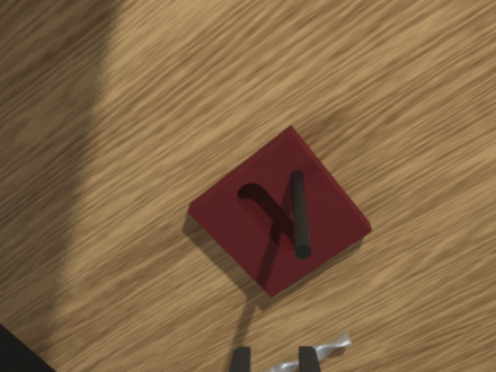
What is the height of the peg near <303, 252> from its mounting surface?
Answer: About 7.0 cm.
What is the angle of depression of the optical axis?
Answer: About 67 deg.
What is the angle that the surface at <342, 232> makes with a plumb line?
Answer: About 90 deg.
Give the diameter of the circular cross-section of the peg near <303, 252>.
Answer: About 0.6 cm.
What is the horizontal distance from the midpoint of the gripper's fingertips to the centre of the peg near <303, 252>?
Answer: About 1.6 cm.
